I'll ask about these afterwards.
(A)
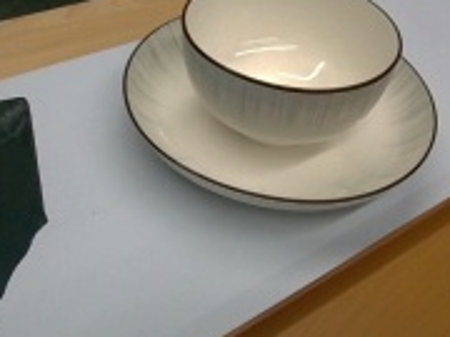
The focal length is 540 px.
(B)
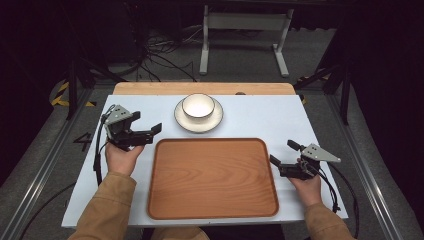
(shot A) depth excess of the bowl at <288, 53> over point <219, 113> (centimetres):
6.6
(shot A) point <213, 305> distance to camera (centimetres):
24.7
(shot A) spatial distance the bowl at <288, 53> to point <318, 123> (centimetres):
9.7
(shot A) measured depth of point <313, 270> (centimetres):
26.6
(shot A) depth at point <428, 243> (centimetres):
27.9
